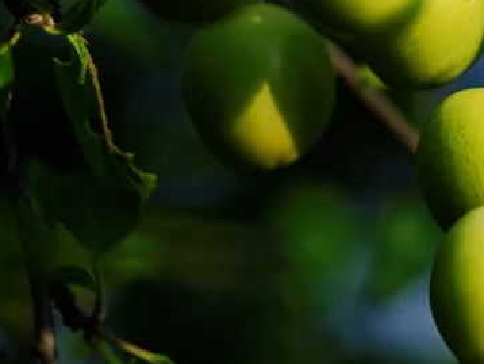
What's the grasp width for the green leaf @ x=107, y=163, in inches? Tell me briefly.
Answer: Looks like 0.9 in.
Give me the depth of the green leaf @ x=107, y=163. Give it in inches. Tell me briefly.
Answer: Approximately 12.9 in.
